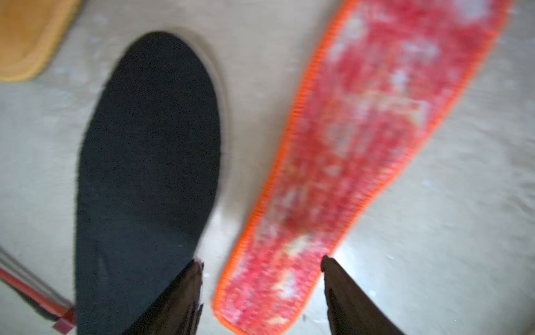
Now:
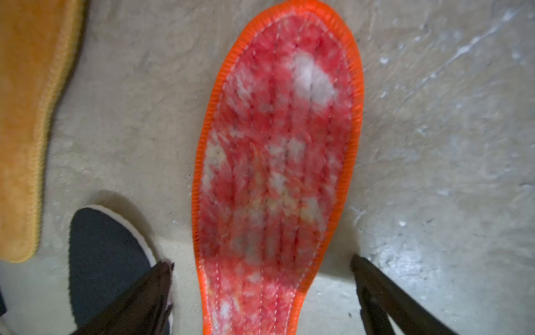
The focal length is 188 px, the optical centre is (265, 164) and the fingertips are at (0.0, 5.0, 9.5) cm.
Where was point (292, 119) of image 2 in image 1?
[438, 24]
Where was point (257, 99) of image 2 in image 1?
out of view
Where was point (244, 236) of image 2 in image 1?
[344, 125]
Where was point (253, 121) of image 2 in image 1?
[402, 11]
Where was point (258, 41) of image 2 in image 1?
out of view
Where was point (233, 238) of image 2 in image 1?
[332, 124]
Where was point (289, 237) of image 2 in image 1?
[387, 136]
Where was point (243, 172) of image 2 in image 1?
[370, 58]
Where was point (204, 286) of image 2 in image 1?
[280, 165]
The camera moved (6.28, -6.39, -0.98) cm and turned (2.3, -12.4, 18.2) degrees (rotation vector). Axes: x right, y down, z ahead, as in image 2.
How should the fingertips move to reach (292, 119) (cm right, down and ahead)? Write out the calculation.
Same point in image 1: (438, 24)
Lens distortion: small
Corrected for the turn = (438, 24) rotated by (-2.3, 12.4, -18.2) degrees = (453, -57)
Shift in y = -57 - 119 = -176 px
Pixels from centre = -57 - 164 = -221 px
Depth = (focal length · move down - pixels from centre · move ahead) / shift = (188 · (-6.39) - (-221) · (-0.98)) / (-176) = (-1201.32 - 216.58) / (-176) = -1417.9 / (-176) = 8.1 cm
Right of the camera = (x - centre x) · depth / focal length = (292 - 265) · 8.1 / 188 = 1.2 cm
Down from the camera = (y - centre y) · depth / focal length = (119 - 164) · 8.1 / 188 = -1.9 cm
From the fingertips = (right, down, depth) - fingertips = (1.2, -1.9, 8.1) - (0.0, 5.0, 9.5) = (1.2, -6.9, -1.4) cm
Would closing now pinch that exact spot? no
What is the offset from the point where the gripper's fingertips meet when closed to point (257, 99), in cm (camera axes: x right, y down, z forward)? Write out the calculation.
Same point in image 1: out of view, so can't triangulate
Estimated depth ≈ 8.3 cm
Right of the camera ≈ -0.4 cm
Down from the camera ≈ -2.7 cm
From the fingertips = (right, down, depth) - fingertips = (-0.4, -2.7, 8.3) - (0.0, 5.0, 9.5) = (-0.4, -7.7, -1.2) cm
Would closing now pinch that exact spot? no
